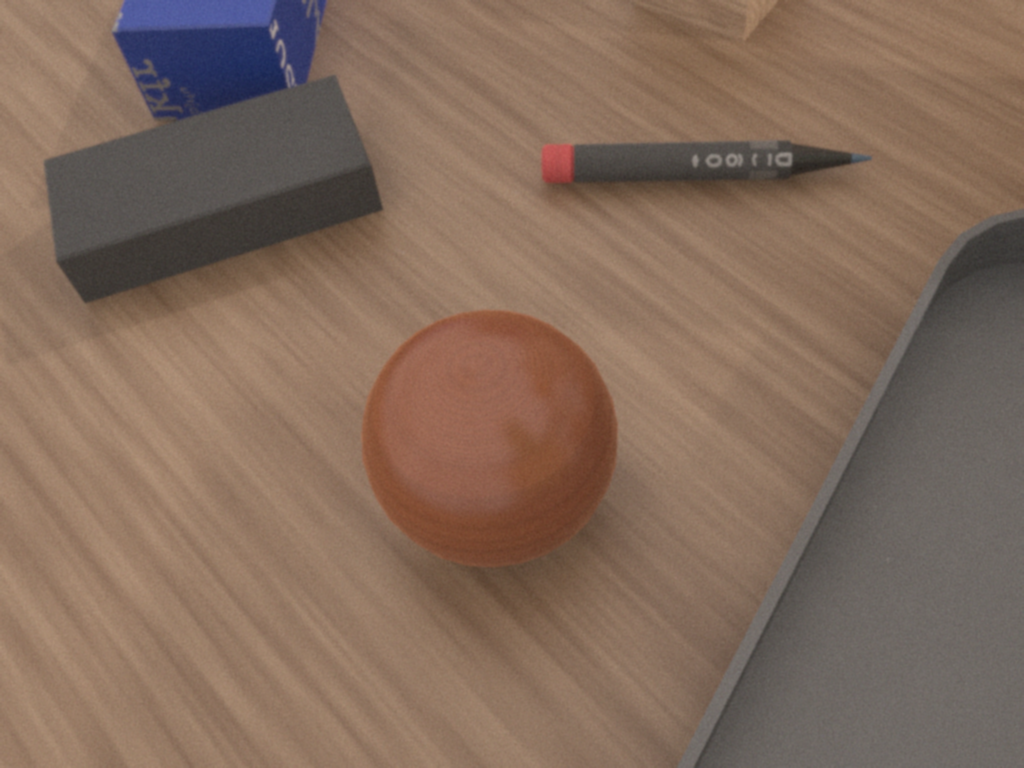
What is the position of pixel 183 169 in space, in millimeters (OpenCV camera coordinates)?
(-95, -62, 293)

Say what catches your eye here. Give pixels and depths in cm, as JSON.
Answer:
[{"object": "marker", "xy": [687, 161], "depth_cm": 29.4}, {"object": "box", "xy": [208, 188], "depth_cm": 28.8}]

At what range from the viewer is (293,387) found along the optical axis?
27.2 cm

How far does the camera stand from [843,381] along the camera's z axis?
0.851ft

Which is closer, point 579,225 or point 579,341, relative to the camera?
point 579,341

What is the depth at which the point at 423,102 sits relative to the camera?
1.086 ft

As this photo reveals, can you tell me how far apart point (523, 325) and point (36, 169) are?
0.203m

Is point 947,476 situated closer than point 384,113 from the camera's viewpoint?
Yes

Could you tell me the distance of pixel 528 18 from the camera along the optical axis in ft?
1.151

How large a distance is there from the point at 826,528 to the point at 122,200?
0.210 metres

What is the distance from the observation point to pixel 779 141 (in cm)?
29.3

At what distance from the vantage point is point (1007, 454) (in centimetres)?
24.1

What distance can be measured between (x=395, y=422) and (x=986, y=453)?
0.142 metres

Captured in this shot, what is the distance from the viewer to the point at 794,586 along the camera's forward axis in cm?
22.7

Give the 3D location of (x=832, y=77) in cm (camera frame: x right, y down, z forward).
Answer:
(10.2, -9.8, 32.2)

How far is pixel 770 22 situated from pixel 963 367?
14.7 centimetres

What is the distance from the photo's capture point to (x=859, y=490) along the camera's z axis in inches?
9.40

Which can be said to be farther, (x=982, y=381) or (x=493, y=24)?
(x=493, y=24)
